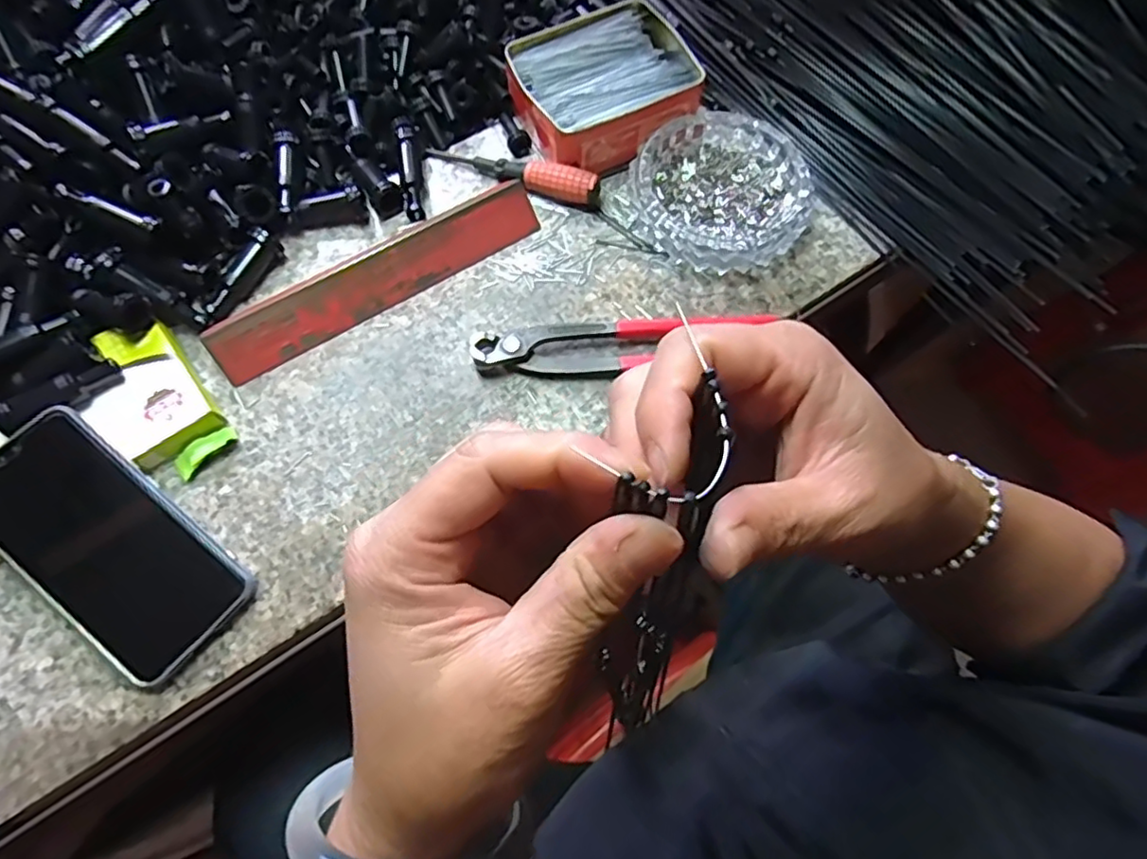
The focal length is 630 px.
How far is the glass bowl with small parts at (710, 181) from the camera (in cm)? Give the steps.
Opposite edges: (629, 190), (813, 190)
Physical size ~ 12.9 cm
Size in pixels = 813 - 629 = 184 px
Depth = focal length * physical size / size in pixels = 630 * 12.9 / 184 = 44.2 cm
